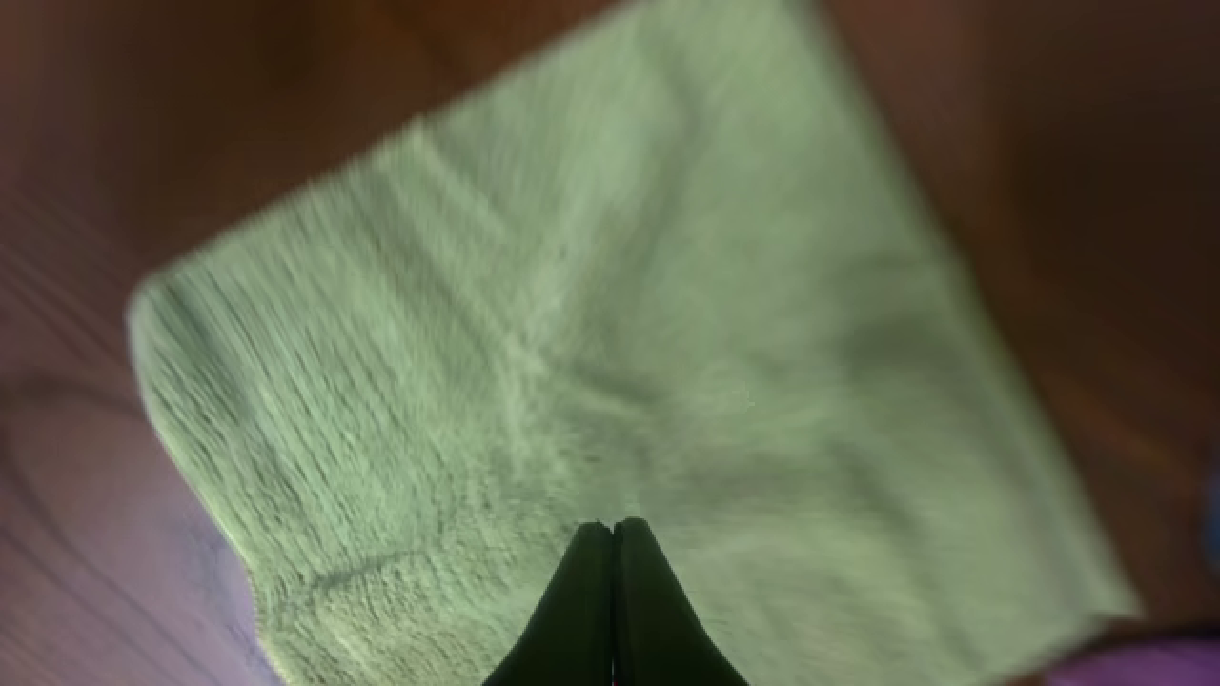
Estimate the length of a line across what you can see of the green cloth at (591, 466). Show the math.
Actual size ~ 31.6 cm
Edge pixels: (265, 644), (960, 265)
Size in pixels = sqrt((960 - 265)**2 + (644 - 265)**2) = 792 px
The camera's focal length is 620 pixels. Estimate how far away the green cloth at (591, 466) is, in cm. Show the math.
Depth = focal length * actual size / size in pixels = 620 * 31.6 / 792 = 24.7 cm
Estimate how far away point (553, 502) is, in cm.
24.4
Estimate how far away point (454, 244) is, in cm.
24.6
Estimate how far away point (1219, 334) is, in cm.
23.1
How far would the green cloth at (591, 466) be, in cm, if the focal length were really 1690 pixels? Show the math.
Depth = focal length * actual size / size in pixels = 1690 * 31.6 / 792 = 67.4 cm
